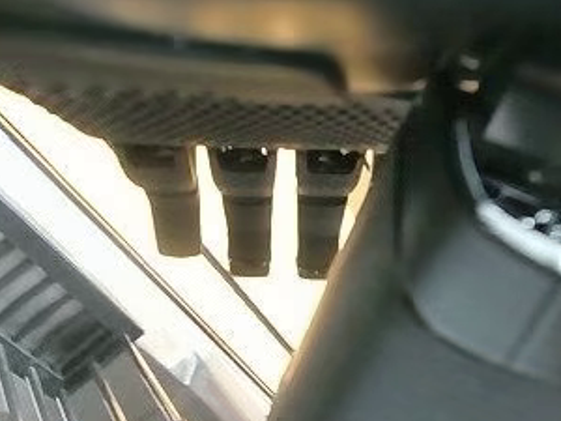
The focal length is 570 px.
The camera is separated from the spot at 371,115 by 73 mm.
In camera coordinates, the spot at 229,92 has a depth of 73 mm.
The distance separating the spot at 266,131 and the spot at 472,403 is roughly 49 mm.
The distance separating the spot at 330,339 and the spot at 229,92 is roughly 32 mm.
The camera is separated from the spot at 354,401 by 58 mm.
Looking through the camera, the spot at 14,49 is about 65 mm away.
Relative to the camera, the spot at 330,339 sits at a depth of 60 mm.
